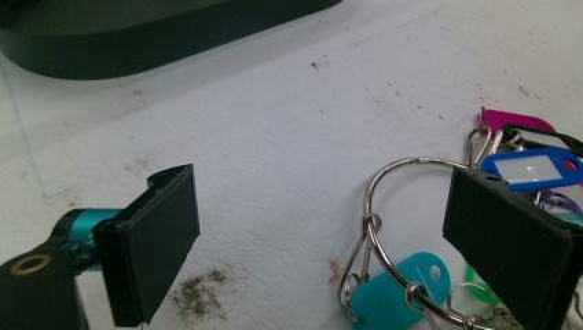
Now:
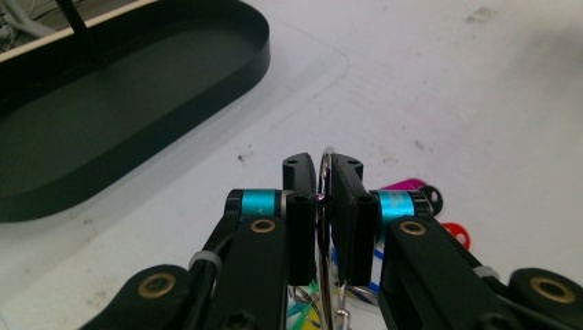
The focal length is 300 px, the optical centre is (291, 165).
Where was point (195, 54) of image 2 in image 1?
out of view
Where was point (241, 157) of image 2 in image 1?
[315, 64]
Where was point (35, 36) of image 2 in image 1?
out of view
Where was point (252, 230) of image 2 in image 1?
on the gripper
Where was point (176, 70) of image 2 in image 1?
out of view
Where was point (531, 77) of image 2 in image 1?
out of view
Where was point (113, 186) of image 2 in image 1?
[170, 65]
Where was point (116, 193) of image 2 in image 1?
[172, 72]
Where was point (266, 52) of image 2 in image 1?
out of view
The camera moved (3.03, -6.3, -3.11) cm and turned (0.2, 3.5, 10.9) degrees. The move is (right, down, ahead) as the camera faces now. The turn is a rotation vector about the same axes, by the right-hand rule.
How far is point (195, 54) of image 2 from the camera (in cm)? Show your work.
Match in image 1: out of view, so can't triangulate
Estimated depth ~ 31.4 cm
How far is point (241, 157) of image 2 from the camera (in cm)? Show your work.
Match in image 1: (315, 64)
Lens distortion: small
Without the rotation = (315, 64) rotated by (-0.2, -3.5, -10.9) degrees = (277, 64)
Disparity in y = 64 - 157 = -93 px
Pixels from centre = 64 - 165 = -101 px
Depth = (focal length * move down - pixels from centre * move ahead) / disparity = (300 * (-6.3) - (-101) * (-3.11)) / (-93) = (-1890 - 314.11) / (-93) = -2204.11 / (-93) = 23.7 cm
